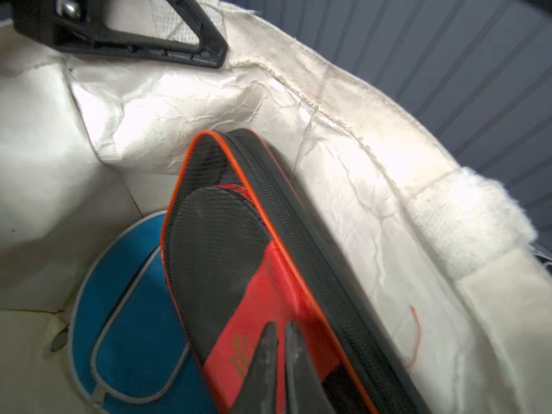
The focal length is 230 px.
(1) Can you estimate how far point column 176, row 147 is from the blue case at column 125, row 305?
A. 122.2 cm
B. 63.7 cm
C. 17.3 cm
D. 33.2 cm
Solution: C
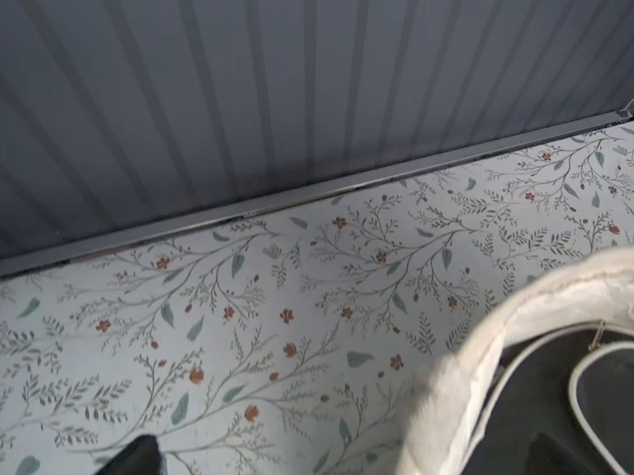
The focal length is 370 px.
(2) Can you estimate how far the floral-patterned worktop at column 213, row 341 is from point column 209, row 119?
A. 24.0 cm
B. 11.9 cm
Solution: A
